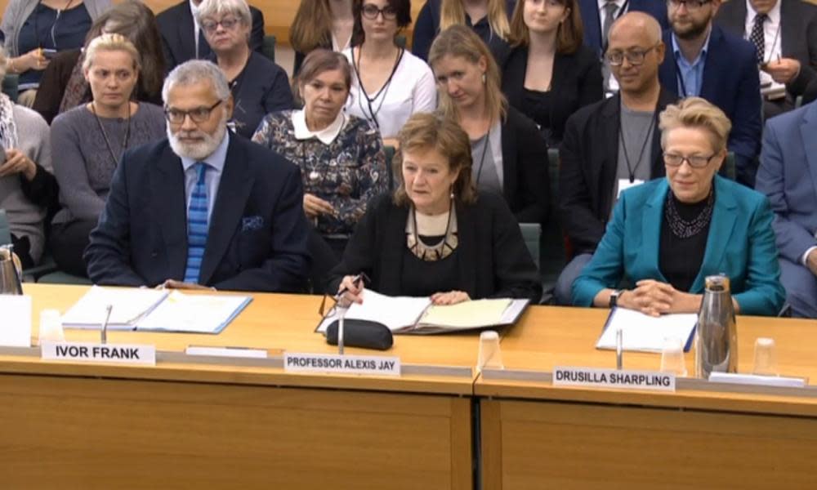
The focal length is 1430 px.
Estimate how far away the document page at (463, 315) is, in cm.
385.0
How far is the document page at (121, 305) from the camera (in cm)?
397.3
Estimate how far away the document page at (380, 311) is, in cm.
388.9
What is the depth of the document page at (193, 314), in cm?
394.5
